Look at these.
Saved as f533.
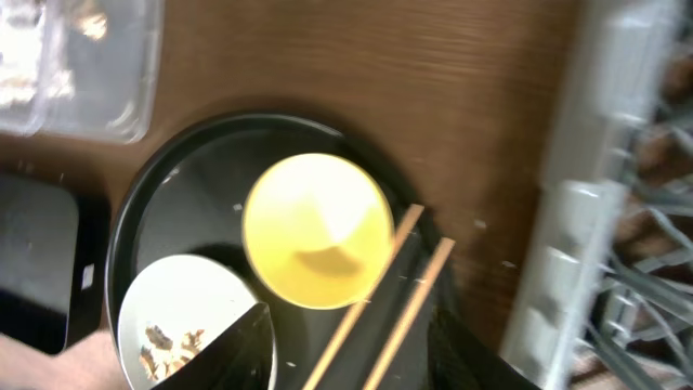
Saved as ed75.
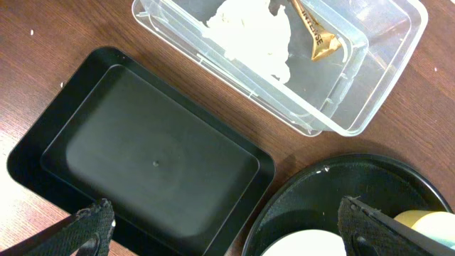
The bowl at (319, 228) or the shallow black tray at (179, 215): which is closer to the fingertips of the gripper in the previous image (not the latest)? bowl
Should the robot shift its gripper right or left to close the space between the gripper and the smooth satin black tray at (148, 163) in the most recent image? left
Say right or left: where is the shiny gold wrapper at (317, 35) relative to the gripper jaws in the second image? right
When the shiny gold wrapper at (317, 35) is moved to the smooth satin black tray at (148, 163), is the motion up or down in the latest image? down
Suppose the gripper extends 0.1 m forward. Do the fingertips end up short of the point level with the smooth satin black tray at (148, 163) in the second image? yes
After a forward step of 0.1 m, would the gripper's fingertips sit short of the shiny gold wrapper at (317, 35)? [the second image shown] yes
